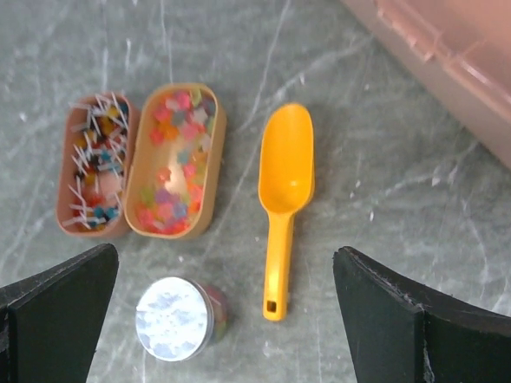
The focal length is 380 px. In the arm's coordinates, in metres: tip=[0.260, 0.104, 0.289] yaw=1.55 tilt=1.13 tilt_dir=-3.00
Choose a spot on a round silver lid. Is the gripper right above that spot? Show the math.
Round silver lid: pixel (172, 315)
Going straight down, the gripper lands at: (316, 281)
Error right in the image ~ -0.137 m
Error up in the image ~ -0.036 m
Image right, in the arm's axes = (cos(yaw), sin(yaw)) = (cos(1.55), sin(1.55)) = (0.021, 1.000)
Image up, in the arm's axes = (-sin(yaw), cos(yaw)) = (-1.000, 0.021)
Move = error right * image right + error up * image up = -0.137 * (0.021, 1.000) + (-0.036) * (-1.000, 0.021) = (0.033, -0.138) m
Target = tip + move = (0.260, 0.104) + (0.033, -0.138) = (0.293, -0.034) m
Length of the move = sqrt(0.033**2 + (-0.138)**2) = 0.142 m
Lined up (within 0.02 m)? 0.142 >= 0.02, so no
